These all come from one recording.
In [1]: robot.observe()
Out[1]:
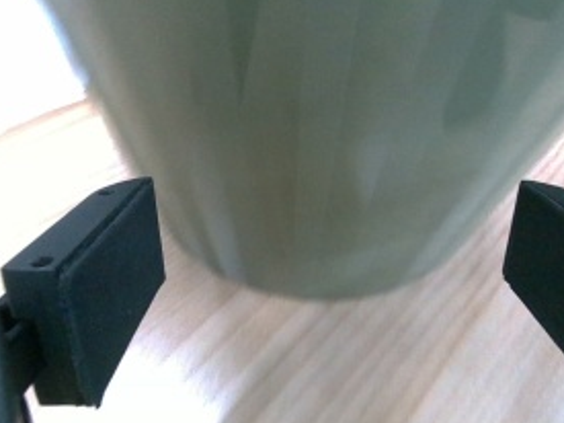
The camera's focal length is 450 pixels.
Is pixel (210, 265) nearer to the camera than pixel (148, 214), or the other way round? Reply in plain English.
Should be pixel (148, 214).
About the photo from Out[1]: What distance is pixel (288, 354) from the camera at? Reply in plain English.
About 159 millimeters.
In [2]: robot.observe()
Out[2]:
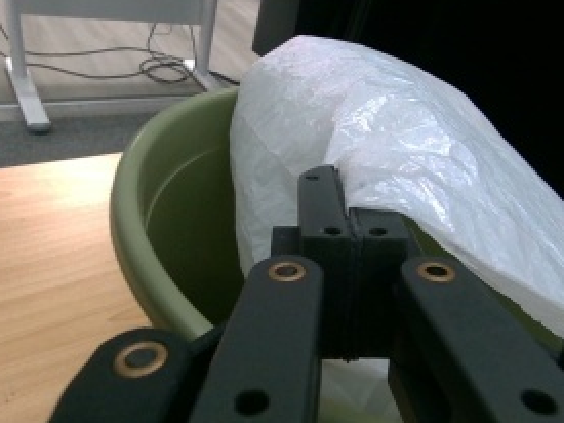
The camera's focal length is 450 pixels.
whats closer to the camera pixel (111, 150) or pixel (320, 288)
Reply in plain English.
It looks like pixel (320, 288) is nearer.
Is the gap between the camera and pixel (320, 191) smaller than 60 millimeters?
nope
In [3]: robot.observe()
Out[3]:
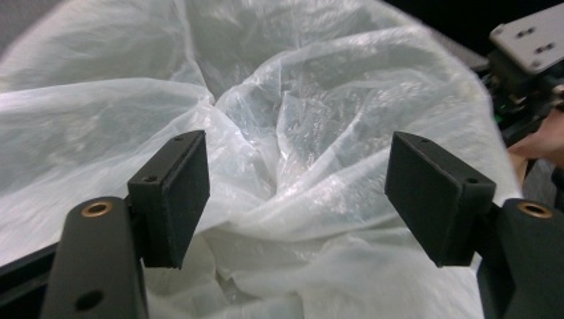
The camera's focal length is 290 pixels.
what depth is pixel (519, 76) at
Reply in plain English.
It's about 211 millimeters away.
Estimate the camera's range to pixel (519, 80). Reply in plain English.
210 millimeters from the camera.
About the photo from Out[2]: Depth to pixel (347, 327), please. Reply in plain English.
It's roughly 87 millimeters from the lens.
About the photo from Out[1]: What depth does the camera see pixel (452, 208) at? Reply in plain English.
Maybe 129 millimeters.
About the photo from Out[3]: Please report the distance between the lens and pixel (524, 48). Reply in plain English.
Roughly 210 millimeters from the viewpoint.
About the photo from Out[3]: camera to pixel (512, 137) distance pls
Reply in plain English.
Approximately 234 millimeters.
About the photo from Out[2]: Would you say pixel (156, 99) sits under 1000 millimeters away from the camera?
nope
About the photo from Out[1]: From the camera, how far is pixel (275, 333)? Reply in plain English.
Looks like 163 millimeters.
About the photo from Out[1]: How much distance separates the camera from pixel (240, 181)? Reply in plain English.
115 millimeters from the camera.
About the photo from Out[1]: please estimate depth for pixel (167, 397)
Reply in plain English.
That's 150 millimeters.
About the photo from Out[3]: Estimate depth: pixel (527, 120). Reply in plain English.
228 millimeters or so.
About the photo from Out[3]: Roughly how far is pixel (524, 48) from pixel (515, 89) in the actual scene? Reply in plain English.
approx 30 millimeters
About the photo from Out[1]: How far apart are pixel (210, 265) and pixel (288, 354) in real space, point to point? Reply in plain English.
Somewhere around 46 millimeters.
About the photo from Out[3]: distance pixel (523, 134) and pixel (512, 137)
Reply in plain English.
About 11 millimeters, straight-line.
